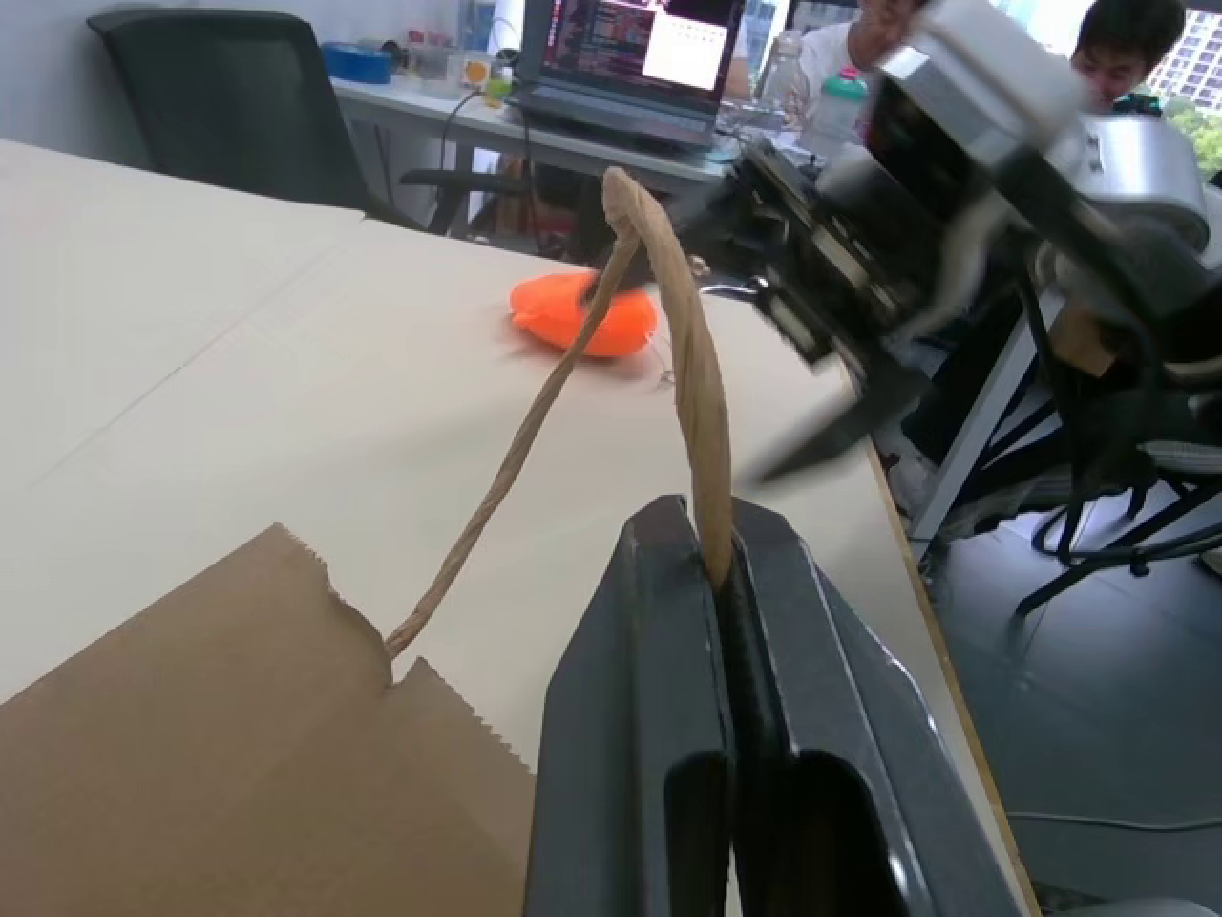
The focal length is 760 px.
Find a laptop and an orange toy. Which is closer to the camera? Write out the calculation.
Laptop: at (631, 67), depth ≈ 110.4 cm
Orange toy: at (545, 304), depth ≈ 54.3 cm
Compare the depths: 54.3 < 110.4
Closer to the camera: orange toy
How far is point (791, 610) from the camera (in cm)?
6.8
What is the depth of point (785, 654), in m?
0.064
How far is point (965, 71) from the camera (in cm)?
18.0
